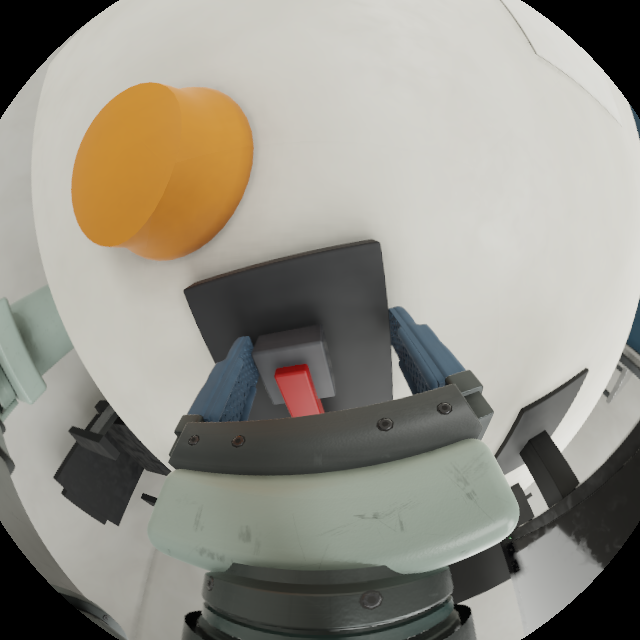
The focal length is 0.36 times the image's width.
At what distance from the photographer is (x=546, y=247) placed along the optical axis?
14.5 cm

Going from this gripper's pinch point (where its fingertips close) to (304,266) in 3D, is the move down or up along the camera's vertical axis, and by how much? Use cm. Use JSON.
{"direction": "up", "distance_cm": 4.7}

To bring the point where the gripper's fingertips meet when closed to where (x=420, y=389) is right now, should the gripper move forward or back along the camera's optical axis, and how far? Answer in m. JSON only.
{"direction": "back", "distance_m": 0.055}

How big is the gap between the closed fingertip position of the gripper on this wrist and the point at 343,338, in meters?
0.02

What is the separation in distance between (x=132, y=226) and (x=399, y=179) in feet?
0.56

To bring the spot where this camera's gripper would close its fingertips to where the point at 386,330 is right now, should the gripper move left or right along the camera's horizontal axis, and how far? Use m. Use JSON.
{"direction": "right", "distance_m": 0.048}

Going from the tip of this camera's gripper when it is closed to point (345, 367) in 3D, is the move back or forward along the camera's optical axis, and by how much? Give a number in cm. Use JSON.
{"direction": "forward", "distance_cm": 2.2}

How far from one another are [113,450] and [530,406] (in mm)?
1164

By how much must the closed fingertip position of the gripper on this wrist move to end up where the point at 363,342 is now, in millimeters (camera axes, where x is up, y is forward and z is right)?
(-3, 13, 31)

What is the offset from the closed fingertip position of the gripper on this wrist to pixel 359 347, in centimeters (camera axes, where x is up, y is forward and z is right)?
(-0.7, 1.5, 2.9)

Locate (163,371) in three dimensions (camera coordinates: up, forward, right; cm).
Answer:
(-5.7, 20.5, -17.2)

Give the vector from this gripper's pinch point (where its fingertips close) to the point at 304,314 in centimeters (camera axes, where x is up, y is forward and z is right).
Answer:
(1.7, 0.3, -1.1)

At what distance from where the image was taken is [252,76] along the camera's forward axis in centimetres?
9.3

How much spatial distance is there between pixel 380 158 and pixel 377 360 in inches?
5.95

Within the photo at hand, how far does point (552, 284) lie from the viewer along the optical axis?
16.2cm

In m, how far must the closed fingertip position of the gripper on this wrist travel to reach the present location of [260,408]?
0.10

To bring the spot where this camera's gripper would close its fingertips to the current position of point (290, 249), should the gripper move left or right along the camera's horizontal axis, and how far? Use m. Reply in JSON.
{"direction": "left", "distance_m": 0.022}

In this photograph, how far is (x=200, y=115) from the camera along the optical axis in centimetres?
7.7

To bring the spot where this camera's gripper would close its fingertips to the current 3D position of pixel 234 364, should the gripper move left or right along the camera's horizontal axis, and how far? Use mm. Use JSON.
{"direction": "left", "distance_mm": 49}

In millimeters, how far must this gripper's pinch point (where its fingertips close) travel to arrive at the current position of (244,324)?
56
